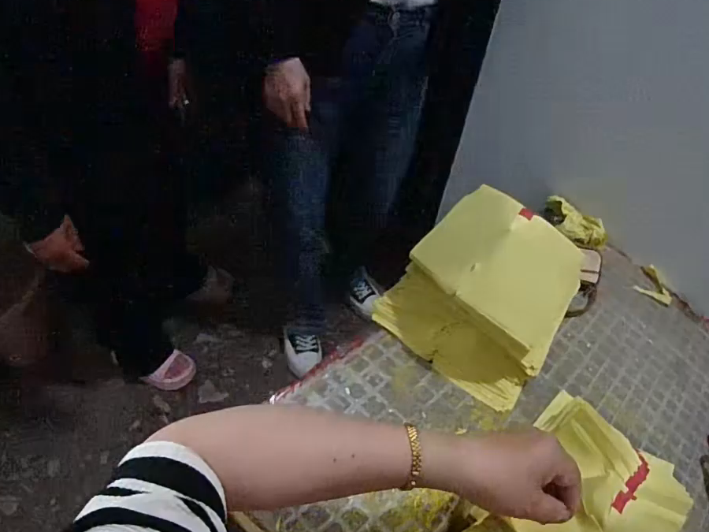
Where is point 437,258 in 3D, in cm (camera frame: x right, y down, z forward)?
(9.7, -1.0, 56.7)

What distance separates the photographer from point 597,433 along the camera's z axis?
16.83 inches

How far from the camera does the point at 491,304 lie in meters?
0.520

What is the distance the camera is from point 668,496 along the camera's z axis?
379 mm

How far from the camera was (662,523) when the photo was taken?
350mm

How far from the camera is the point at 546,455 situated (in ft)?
0.989

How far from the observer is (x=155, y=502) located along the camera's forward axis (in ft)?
0.724

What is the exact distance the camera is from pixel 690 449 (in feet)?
1.738

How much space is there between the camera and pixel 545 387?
0.592 metres

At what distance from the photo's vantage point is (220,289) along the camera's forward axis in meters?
1.266
